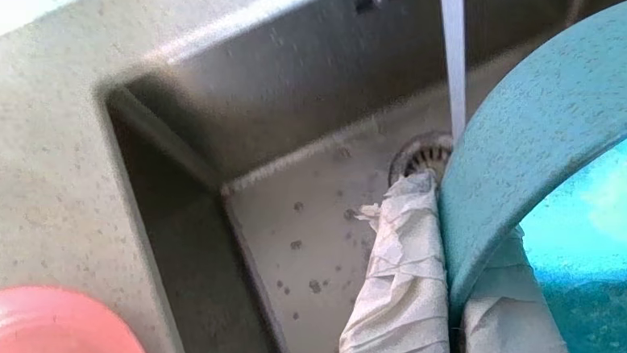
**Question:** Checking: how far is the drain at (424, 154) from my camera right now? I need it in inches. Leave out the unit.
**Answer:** 24.1

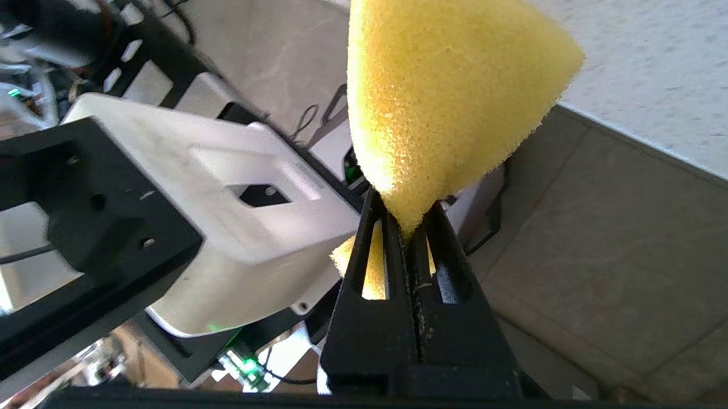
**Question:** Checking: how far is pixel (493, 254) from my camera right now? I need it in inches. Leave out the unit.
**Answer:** 47.7

